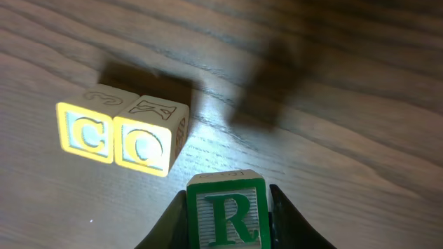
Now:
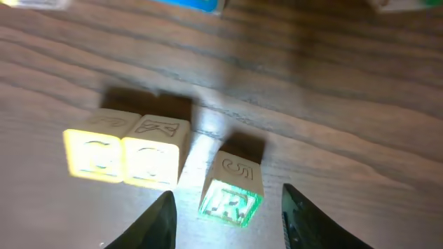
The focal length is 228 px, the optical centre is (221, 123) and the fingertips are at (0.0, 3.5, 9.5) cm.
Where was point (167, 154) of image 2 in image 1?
[159, 138]
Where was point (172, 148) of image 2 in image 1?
[164, 132]
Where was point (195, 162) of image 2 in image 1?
[191, 149]
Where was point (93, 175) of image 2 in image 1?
[84, 153]
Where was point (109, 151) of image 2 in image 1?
[101, 129]
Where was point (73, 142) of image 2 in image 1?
[64, 117]
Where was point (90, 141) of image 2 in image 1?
[82, 117]
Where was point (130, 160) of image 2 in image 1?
[121, 141]
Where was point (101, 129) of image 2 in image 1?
[94, 106]
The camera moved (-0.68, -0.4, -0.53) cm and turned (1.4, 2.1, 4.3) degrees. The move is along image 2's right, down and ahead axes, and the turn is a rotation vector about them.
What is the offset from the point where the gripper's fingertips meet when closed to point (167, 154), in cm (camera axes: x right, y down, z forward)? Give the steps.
Same point in image 1: (159, 138)
Lens distortion: small
Without the rotation = (159, 138) rotated by (-1.4, -2.1, -4.3) degrees = (151, 149)
Parallax in x = 151 - 167 = -16 px
Pixels from centre = 151 - 221 = -70 px
Depth = (focal length * move right - pixels from centre * move ahead) / parallax = (228 * (-0.68) - (-70) * (-0.53)) / (-16) = (-155.04 - 37.1) / (-16) = -192.14 / (-16) = 12.0 cm
Right of the camera = (x - centre x) * depth / focal length = (167 - 221) * 12.0 / 228 = -2.8 cm
Down from the camera = (y - centre y) * depth / focal length = (154 - 123) * 12.0 / 228 = 1.6 cm
From the fingertips = (right, down, depth) - fingertips = (-2.8, 1.6, 12.0) - (0.0, 3.5, 9.5) = (-2.8, -1.9, 2.5) cm
Between the fingers? no
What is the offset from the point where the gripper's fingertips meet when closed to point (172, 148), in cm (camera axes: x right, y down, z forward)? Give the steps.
Same point in image 1: (164, 132)
Lens distortion: small
Without the rotation = (164, 132) rotated by (-1.4, -2.1, -4.3) degrees = (156, 142)
Parallax in x = 156 - 172 = -16 px
Pixels from centre = 156 - 221 = -65 px
Depth = (focal length * move right - pixels from centre * move ahead) / parallax = (228 * (-0.68) - (-65) * (-0.53)) / (-16) = (-155.04 - 34.45) / (-16) = -189.49 / (-16) = 11.8 cm
Right of the camera = (x - centre x) * depth / focal length = (172 - 221) * 11.8 / 228 = -2.5 cm
Down from the camera = (y - centre y) * depth / focal length = (148 - 123) * 11.8 / 228 = 1.3 cm
From the fingertips = (right, down, depth) - fingertips = (-2.5, 1.3, 11.8) - (0.0, 3.5, 9.5) = (-2.5, -2.2, 2.3) cm
Between the fingers? no
